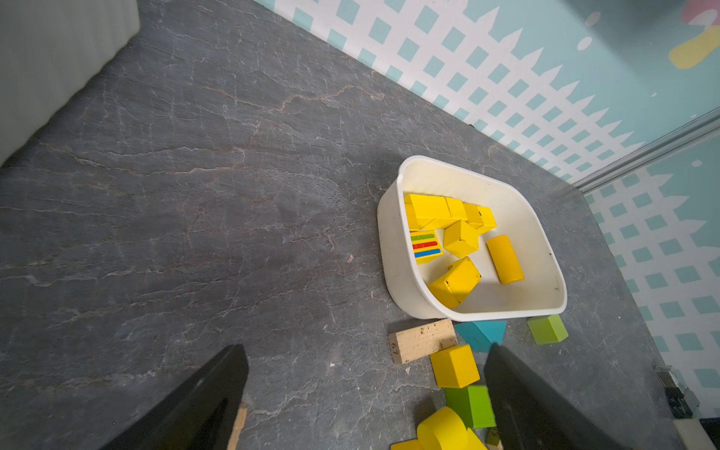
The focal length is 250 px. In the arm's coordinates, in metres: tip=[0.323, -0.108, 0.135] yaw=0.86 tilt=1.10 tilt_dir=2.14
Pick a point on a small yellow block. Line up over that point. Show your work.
Small yellow block: at (453, 361)
Where the gripper would land: (282, 372)
Offset right in the image ≈ 0.147 m
Offset up in the image ≈ 0.009 m
Image right, in the arm's axes = (cos(yaw), sin(yaw)) = (cos(0.86), sin(0.86)) = (0.652, 0.758)
Image up, in the arm's axes = (-sin(yaw), cos(yaw)) = (-0.758, 0.652)
Move = offset right * image right + offset up * image up = 0.147 * (0.652, 0.758) + 0.009 * (-0.758, 0.652) = (0.089, 0.117) m
Goal = tip + move = (0.323, -0.108) + (0.089, 0.117) = (0.412, 0.009) m
Length of the move = sqrt(0.089^2 + 0.117^2) = 0.147 m
Lined up to begin with (within 0.02 m)? 0.147 >= 0.02, so no
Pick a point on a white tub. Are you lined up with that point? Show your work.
White tub: at (536, 296)
Where the gripper would land: (282, 372)
Offset right in the image ≈ 0.298 m
Offset up in the image ≈ 0.083 m
Image right, in the arm's axes = (cos(yaw), sin(yaw)) = (cos(0.86), sin(0.86)) = (0.652, 0.758)
Image up, in the arm's axes = (-sin(yaw), cos(yaw)) = (-0.758, 0.652)
Move = offset right * image right + offset up * image up = 0.298 * (0.652, 0.758) + 0.083 * (-0.758, 0.652) = (0.131, 0.280) m
Goal = tip + move = (0.323, -0.108) + (0.131, 0.280) = (0.454, 0.172) m
Length of the move = sqrt(0.131^2 + 0.280^2) = 0.309 m
Lined up (within 0.02 m)? 0.309 >= 0.02, so no
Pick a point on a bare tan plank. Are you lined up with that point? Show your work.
Bare tan plank: at (413, 342)
Where the gripper would land: (282, 372)
Offset right in the image ≈ 0.113 m
Offset up in the image ≈ 0.023 m
Image right, in the arm's axes = (cos(yaw), sin(yaw)) = (cos(0.86), sin(0.86)) = (0.652, 0.758)
Image up, in the arm's axes = (-sin(yaw), cos(yaw)) = (-0.758, 0.652)
Move = offset right * image right + offset up * image up = 0.113 * (0.652, 0.758) + 0.023 * (-0.758, 0.652) = (0.056, 0.101) m
Goal = tip + move = (0.323, -0.108) + (0.056, 0.101) = (0.379, -0.007) m
Length of the move = sqrt(0.056^2 + 0.101^2) = 0.115 m
Lined up (within 0.02 m)? 0.115 >= 0.02, so no
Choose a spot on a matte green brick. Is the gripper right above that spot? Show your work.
Matte green brick: at (548, 330)
Where the gripper would land: (282, 372)
Offset right in the image ≈ 0.330 m
Offset up in the image ≈ 0.048 m
Image right, in the arm's axes = (cos(yaw), sin(yaw)) = (cos(0.86), sin(0.86)) = (0.652, 0.758)
Image up, in the arm's axes = (-sin(yaw), cos(yaw)) = (-0.758, 0.652)
Move = offset right * image right + offset up * image up = 0.330 * (0.652, 0.758) + 0.048 * (-0.758, 0.652) = (0.179, 0.281) m
Goal = tip + move = (0.323, -0.108) + (0.179, 0.281) = (0.502, 0.173) m
Length of the move = sqrt(0.179^2 + 0.281^2) = 0.333 m
Lined up (within 0.02 m)? 0.333 >= 0.02, so no
